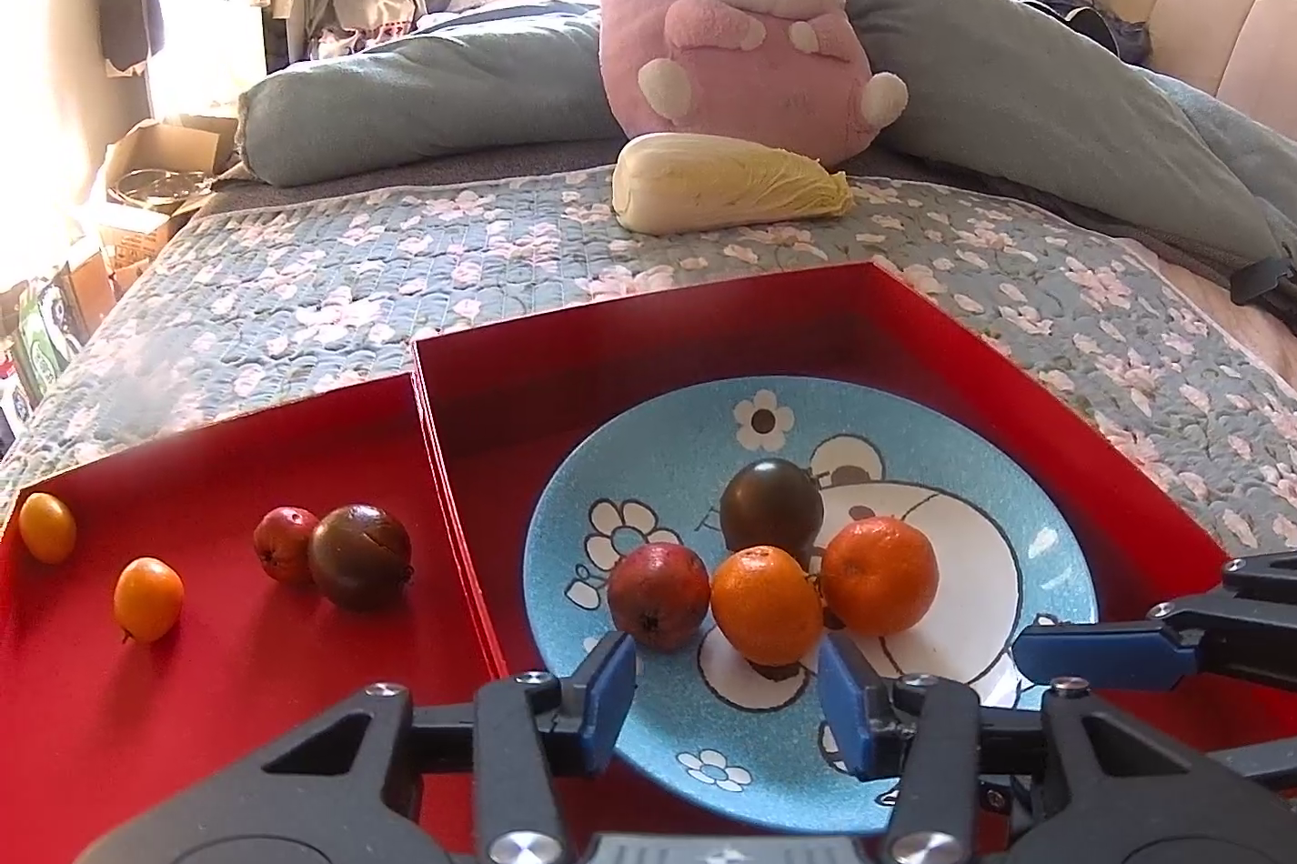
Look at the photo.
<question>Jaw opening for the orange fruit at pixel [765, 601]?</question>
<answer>32mm</answer>
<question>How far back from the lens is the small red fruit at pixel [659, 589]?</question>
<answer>212mm</answer>
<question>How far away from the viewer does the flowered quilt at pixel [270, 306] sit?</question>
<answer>392mm</answer>
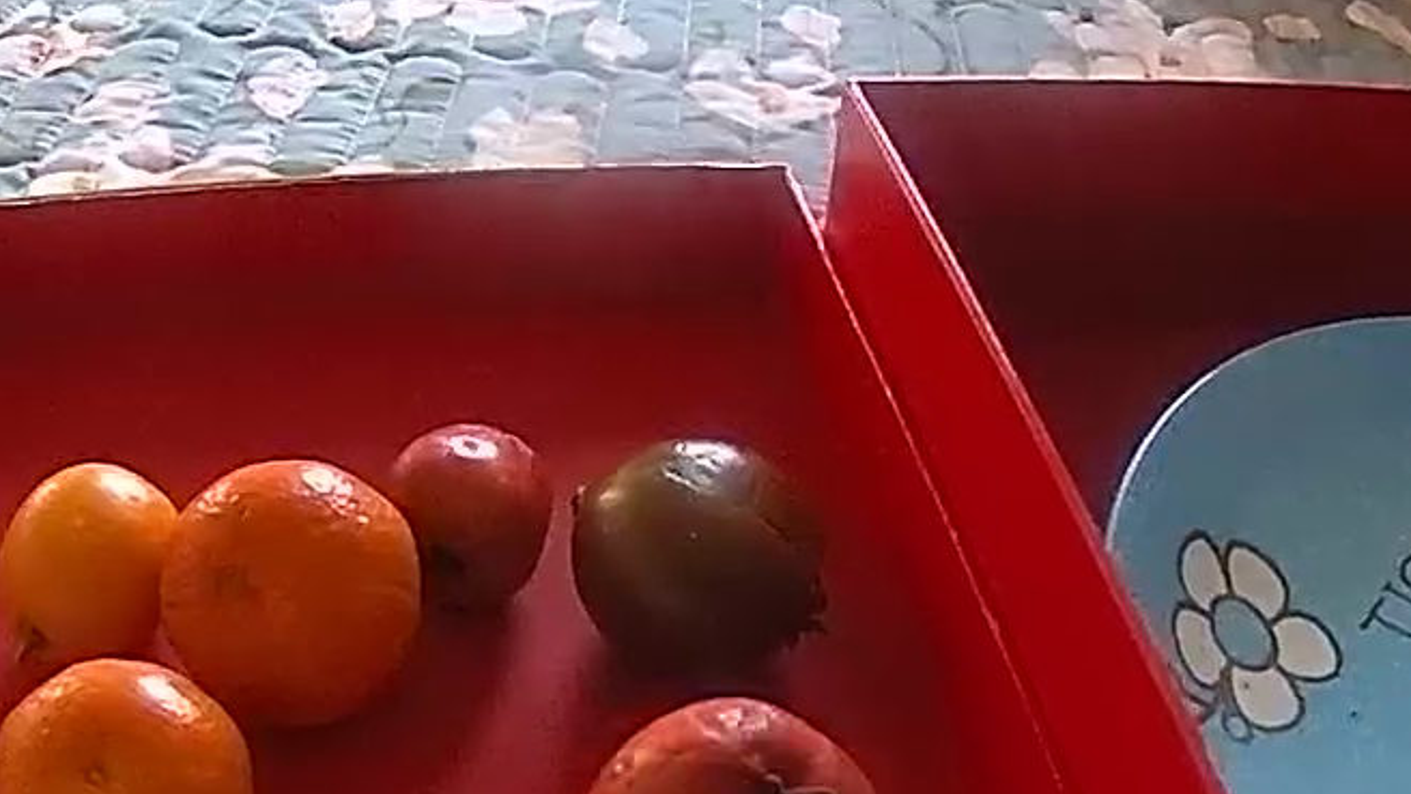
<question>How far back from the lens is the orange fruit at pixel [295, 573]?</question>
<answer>231mm</answer>
